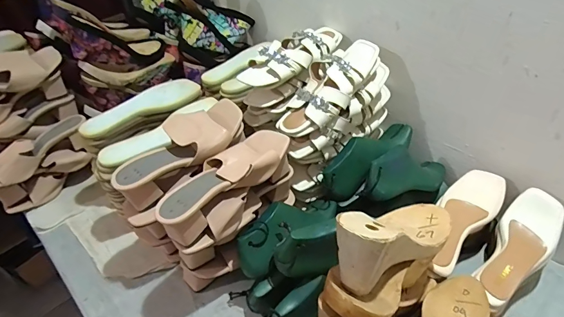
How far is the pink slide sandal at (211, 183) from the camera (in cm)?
55.6
